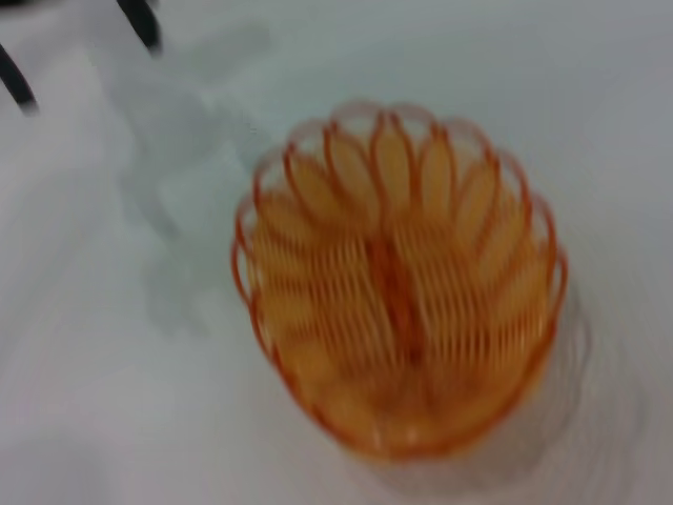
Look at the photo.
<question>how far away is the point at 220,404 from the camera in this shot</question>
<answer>~30.9 cm.</answer>
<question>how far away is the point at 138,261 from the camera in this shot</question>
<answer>~37.8 cm.</answer>
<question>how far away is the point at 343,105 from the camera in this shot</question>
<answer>~44.0 cm.</answer>
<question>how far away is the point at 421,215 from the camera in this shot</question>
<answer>~32.8 cm.</answer>
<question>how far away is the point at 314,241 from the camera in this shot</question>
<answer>~32.5 cm.</answer>
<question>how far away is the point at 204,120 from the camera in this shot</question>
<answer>~45.2 cm.</answer>
